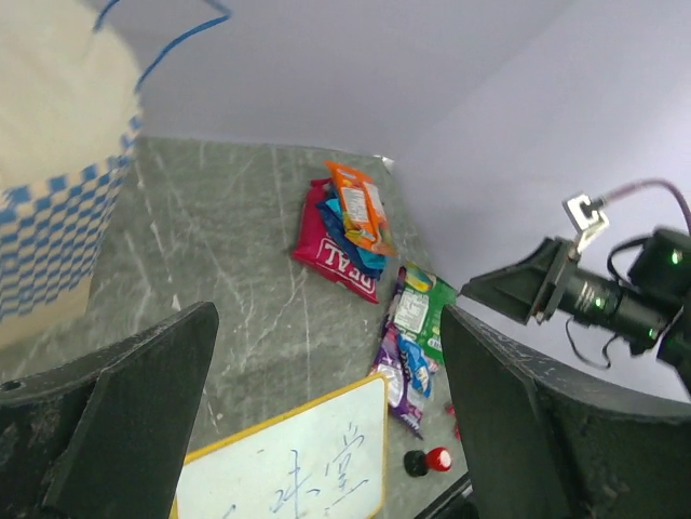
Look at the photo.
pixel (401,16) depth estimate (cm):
65
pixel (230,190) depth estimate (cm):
73
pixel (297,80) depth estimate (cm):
70
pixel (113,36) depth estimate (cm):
38
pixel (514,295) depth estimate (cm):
46
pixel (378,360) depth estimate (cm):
73
